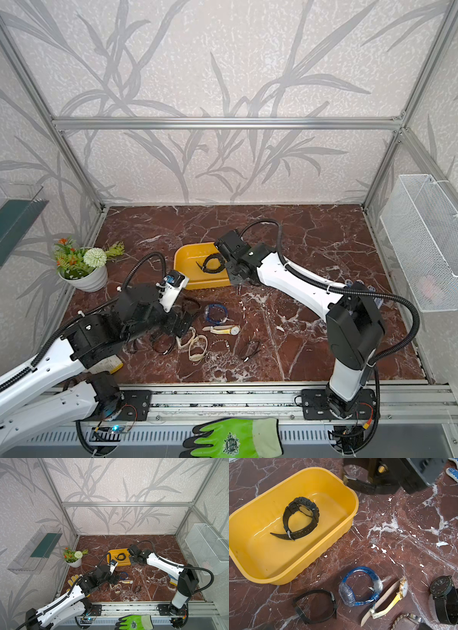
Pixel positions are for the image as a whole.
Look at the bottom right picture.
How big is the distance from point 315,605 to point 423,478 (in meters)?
0.245

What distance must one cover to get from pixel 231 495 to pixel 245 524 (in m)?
0.151

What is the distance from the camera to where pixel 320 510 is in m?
0.359

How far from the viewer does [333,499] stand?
0.368m

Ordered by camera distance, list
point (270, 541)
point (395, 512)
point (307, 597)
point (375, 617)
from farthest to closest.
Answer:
point (395, 512) → point (270, 541) → point (307, 597) → point (375, 617)

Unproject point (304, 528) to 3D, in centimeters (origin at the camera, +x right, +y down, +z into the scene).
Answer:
(-8.3, -2.9, 31.3)

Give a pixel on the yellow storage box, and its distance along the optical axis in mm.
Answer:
(241, 514), 285 mm

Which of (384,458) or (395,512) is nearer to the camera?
(384,458)

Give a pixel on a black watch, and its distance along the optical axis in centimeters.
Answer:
[444,599], 24.2 centimeters

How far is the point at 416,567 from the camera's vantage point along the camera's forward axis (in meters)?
0.298

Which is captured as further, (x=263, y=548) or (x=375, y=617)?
(x=263, y=548)

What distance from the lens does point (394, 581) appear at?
28.6 centimetres

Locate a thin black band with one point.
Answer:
(316, 608)

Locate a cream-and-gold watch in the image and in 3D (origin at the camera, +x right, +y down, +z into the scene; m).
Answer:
[392, 599], at (0.094, 0.101, 0.270)

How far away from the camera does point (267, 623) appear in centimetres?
25.3

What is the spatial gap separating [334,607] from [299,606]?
0.069 metres

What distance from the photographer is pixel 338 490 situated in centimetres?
33.8

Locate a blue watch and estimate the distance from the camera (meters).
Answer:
(360, 586), 0.282 meters

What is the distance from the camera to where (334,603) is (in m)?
0.247

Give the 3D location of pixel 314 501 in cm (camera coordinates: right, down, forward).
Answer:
(-7.4, -10.1, 37.0)

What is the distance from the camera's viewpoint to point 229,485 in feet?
1.319

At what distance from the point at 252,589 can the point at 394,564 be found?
0.289 m
